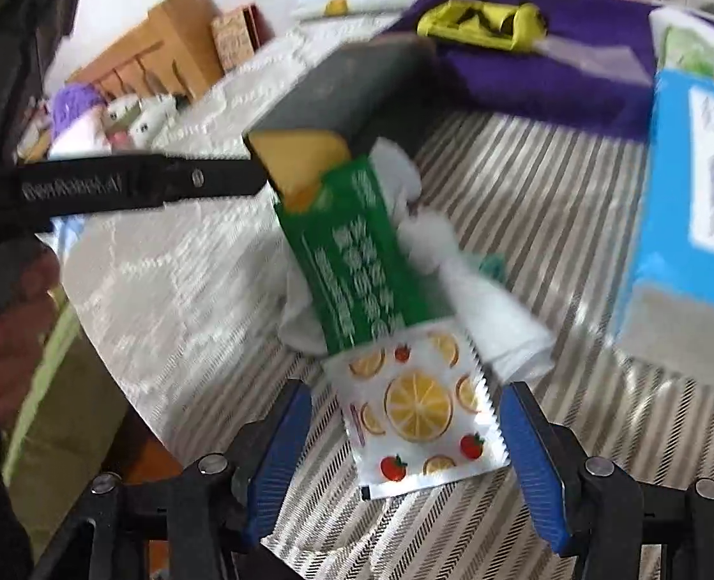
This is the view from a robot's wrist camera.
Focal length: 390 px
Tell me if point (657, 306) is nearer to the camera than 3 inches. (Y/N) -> N
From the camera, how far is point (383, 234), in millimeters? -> Approximately 175 millimeters.
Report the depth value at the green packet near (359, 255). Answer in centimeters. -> Close to 17.6 centimeters.
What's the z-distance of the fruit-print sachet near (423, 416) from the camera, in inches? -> Around 5.8 inches.
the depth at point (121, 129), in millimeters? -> The camera is 1060 millimeters from point (121, 129).
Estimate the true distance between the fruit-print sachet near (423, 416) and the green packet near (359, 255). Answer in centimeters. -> That's roughly 7.5 centimeters.
